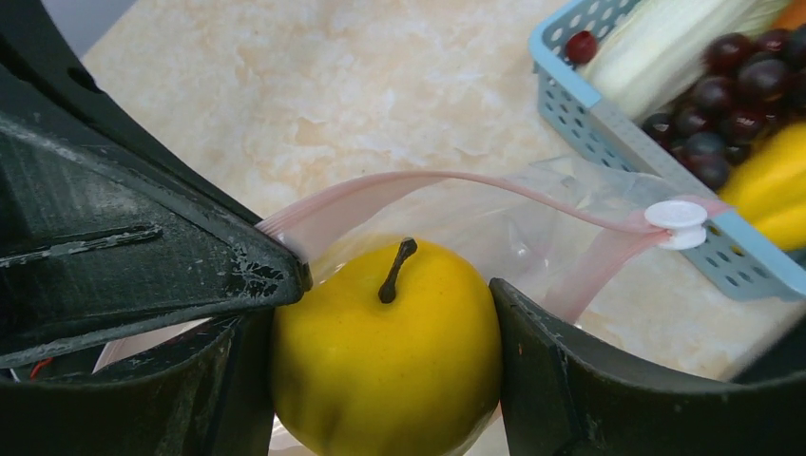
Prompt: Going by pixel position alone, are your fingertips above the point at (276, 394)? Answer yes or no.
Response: Yes

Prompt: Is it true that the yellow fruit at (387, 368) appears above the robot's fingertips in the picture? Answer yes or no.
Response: No

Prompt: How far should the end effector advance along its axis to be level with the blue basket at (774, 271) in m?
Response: 0.027

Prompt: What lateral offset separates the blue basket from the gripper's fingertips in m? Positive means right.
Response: +0.177

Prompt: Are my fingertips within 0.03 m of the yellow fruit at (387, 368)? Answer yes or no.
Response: No

